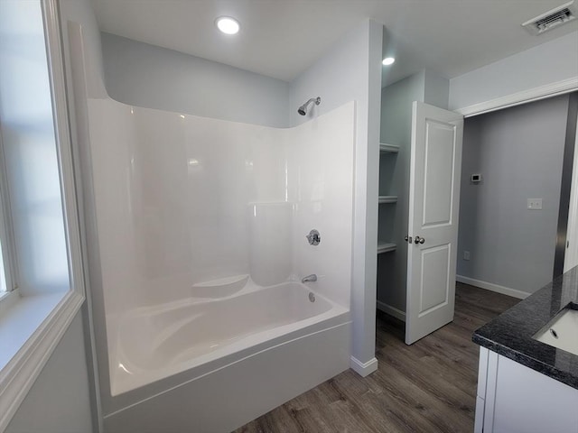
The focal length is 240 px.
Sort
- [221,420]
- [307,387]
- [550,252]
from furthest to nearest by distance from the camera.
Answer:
[550,252]
[307,387]
[221,420]

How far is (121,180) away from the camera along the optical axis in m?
1.60

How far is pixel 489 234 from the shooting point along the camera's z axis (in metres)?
3.06

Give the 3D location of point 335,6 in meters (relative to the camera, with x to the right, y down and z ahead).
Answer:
(0.28, -1.27, 1.43)

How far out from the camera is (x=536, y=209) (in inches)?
106

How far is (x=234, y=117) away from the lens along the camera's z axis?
7.17 ft

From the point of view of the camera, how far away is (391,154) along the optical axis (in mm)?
2467

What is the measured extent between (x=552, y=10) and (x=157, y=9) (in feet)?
7.95

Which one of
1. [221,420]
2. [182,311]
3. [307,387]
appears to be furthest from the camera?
[182,311]

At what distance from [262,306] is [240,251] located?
1.78ft

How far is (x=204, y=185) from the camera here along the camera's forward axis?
2012 mm

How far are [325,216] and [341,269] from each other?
45 centimetres

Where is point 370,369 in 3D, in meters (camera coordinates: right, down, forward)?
(0.59, 1.11, 1.72)

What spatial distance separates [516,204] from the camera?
9.29 ft

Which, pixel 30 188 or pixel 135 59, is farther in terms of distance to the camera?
pixel 135 59

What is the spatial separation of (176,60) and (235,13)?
709mm

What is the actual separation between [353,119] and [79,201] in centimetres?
158

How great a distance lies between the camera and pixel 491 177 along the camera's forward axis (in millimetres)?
3010

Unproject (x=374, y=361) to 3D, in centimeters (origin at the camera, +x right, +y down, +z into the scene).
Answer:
(63, 107, 174)

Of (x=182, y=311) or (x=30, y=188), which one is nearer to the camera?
(x=30, y=188)

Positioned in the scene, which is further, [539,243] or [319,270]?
[539,243]

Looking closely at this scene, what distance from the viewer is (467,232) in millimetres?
3273

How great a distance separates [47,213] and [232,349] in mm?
1034
